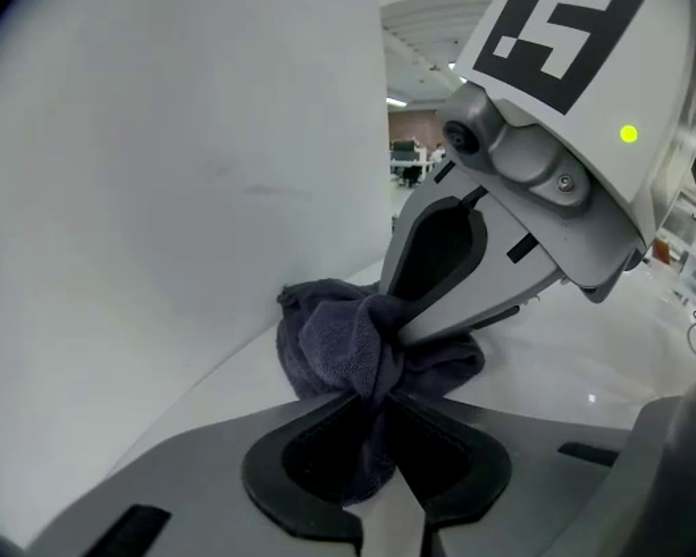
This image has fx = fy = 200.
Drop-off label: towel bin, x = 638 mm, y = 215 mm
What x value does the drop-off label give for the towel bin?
638 mm
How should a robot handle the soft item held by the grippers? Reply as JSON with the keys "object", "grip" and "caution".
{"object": "dark cloth", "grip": "pinch a fold firmly between the fingertips", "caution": "avoid pulling hard while both grippers hold it"}
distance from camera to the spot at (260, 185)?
Approx. 4.8 inches.
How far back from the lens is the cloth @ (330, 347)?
Approx. 4.2 inches.
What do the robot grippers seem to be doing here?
Handling a dark towel together
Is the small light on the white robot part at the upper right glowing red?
No, it's yellow-green.
